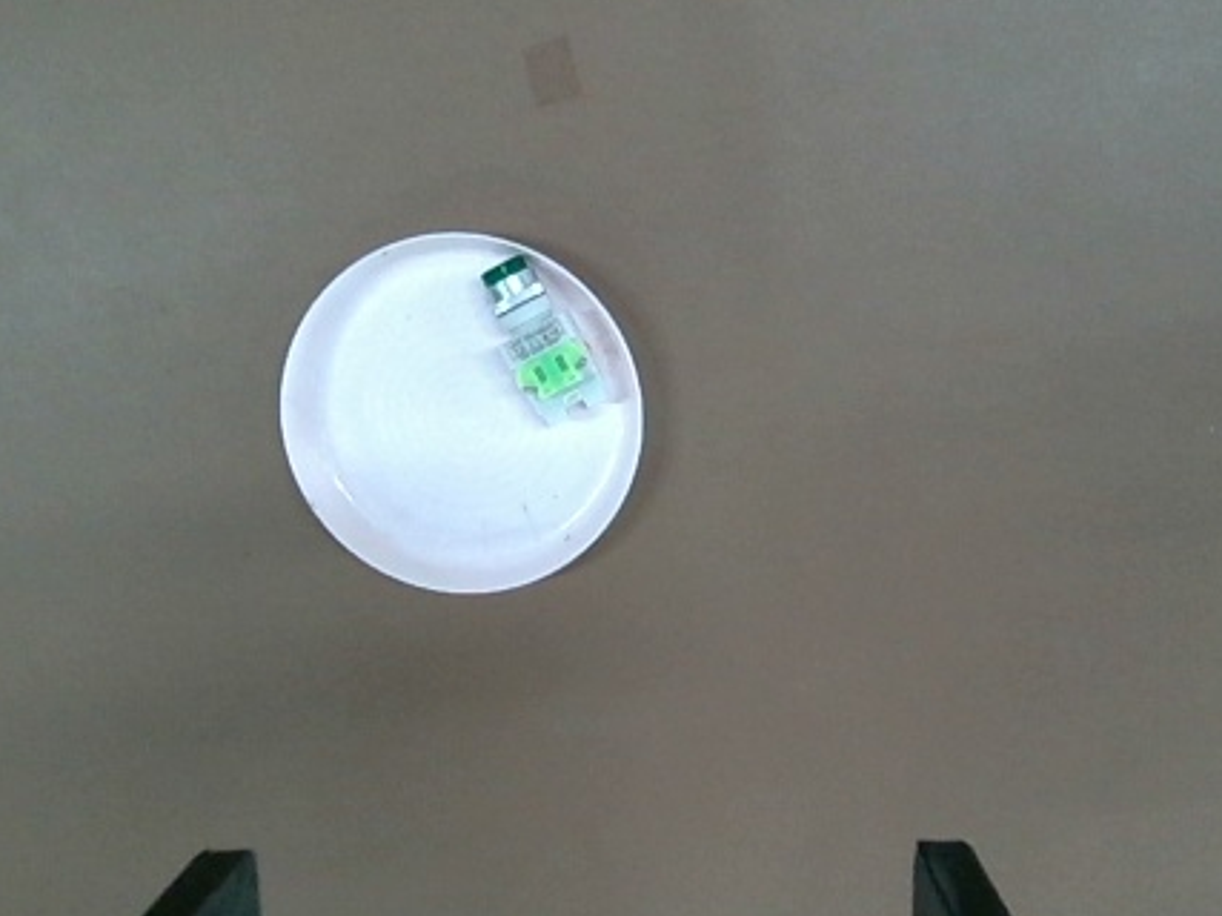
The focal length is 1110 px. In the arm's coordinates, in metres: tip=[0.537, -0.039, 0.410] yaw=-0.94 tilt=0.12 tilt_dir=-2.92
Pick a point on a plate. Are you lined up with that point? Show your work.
Plate: pixel (422, 459)
Where the gripper would land: (682, 411)
Offset right in the picture ≈ -0.137 m
Offset up in the picture ≈ -0.023 m
Picture right, in the arm's axes = (cos(yaw), sin(yaw)) = (cos(-0.94), sin(-0.94)) = (0.590, -0.808)
Picture up, in the arm's axes = (-sin(yaw), cos(yaw)) = (0.808, 0.590)
Move = offset right × picture right + offset up × picture up = -0.137 × (0.590, -0.808) + (-0.023) × (0.808, 0.590) = (-0.099, 0.097) m
Goal = tip + move = (0.537, -0.039) + (-0.099, 0.097) = (0.438, 0.058) m
Length of the move = √((-0.099)² + 0.097²) = 0.139 m
Lined up (within 0.02 m)? 0.139 ≥ 0.02, so no
